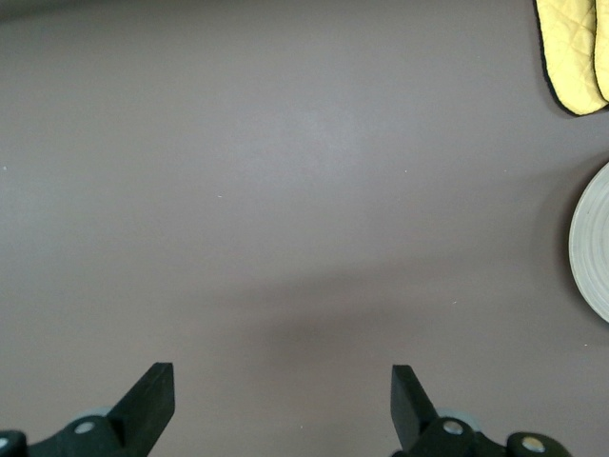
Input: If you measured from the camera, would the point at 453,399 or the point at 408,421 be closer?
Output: The point at 408,421
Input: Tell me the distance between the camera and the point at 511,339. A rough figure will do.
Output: 22in
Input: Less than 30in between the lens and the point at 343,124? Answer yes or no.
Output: Yes
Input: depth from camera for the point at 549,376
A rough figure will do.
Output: 22in
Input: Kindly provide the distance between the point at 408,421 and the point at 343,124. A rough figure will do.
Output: 18in
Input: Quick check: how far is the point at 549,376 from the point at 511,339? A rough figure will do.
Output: 3in
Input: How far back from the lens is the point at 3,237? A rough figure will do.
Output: 22in
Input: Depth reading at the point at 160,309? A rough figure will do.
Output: 22in
